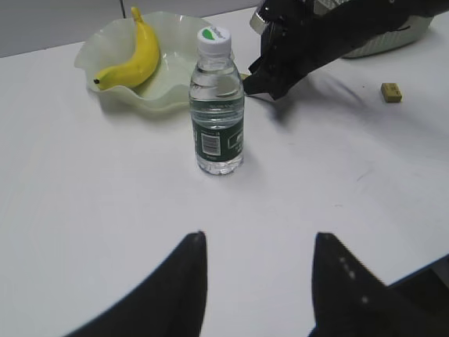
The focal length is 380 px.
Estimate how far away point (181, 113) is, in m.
0.54
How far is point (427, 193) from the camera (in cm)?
45.1
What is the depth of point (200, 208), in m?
0.43
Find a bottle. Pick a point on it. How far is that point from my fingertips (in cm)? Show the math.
Where the fingertips would meet: pixel (257, 257), depth ≈ 12.0 cm
Bottle: pixel (216, 88), depth ≈ 37.8 cm
Forward = object depth - fingertip depth = 37.8 - 12.0 = 25.8 cm
Right of the fingertips ≈ -3.6 cm
Down from the fingertips ≈ -9.8 cm
Total distance = √(forward² + right² + down²) = √(25.8² + (-3.6)² + (-9.8)²) = 27.8 cm
